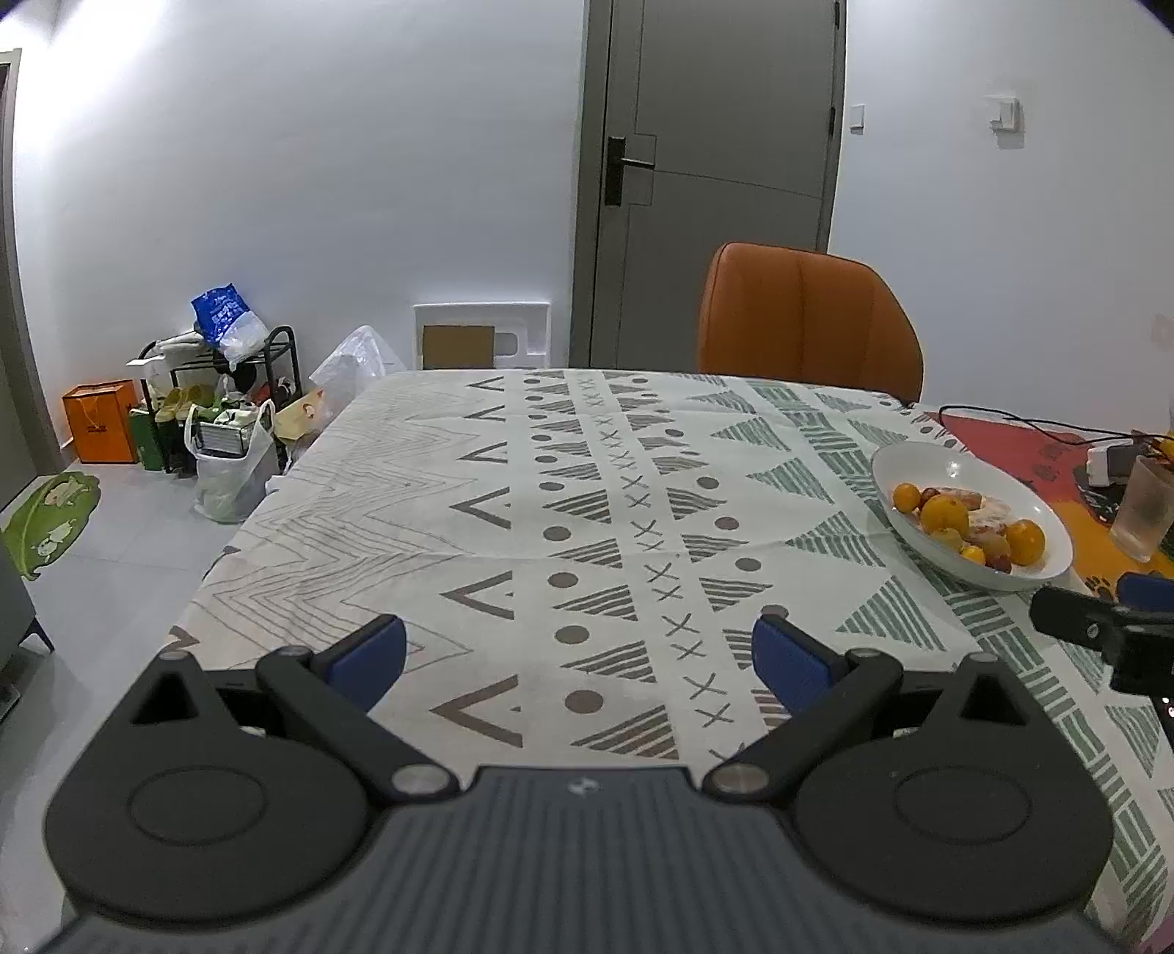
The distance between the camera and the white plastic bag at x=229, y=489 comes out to 145.6 cm.
